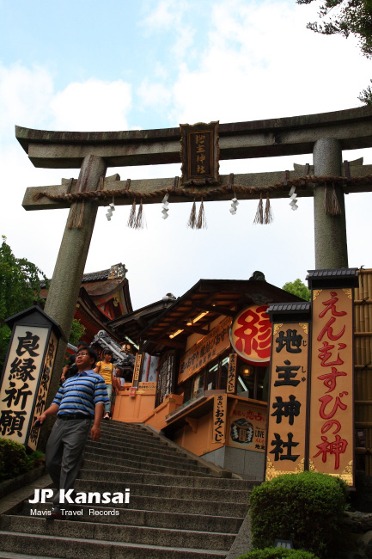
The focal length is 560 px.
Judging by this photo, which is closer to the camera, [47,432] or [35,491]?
[35,491]

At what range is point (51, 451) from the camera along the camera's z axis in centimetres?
681

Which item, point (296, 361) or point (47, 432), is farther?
point (47, 432)

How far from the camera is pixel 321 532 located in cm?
549

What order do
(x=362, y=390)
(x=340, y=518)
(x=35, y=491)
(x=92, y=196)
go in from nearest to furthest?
1. (x=340, y=518)
2. (x=35, y=491)
3. (x=362, y=390)
4. (x=92, y=196)

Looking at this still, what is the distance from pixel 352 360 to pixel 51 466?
166 inches

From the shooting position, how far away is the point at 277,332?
8.38m

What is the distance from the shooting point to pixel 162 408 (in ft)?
65.4

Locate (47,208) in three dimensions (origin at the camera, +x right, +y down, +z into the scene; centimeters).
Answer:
(-350, -179, 1414)

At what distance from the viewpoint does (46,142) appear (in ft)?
47.4

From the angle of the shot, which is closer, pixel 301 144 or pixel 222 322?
pixel 301 144

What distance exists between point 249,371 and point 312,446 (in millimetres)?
8448

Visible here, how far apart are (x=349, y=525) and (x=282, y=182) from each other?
26.3 feet

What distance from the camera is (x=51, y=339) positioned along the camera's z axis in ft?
34.7

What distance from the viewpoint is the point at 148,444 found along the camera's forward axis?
15547 mm

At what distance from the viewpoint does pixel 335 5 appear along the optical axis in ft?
30.5

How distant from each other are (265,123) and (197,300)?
5851mm

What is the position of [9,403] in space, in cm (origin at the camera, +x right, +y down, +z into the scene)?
(-307, 217, 976)

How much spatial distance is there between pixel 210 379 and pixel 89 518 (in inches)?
431

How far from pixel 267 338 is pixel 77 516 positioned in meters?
8.29

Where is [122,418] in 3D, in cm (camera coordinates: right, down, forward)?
(-267, 584, 2353)

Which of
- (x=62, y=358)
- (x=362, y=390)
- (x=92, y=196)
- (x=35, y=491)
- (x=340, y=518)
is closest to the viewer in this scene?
(x=340, y=518)

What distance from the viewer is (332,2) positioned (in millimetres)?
9203
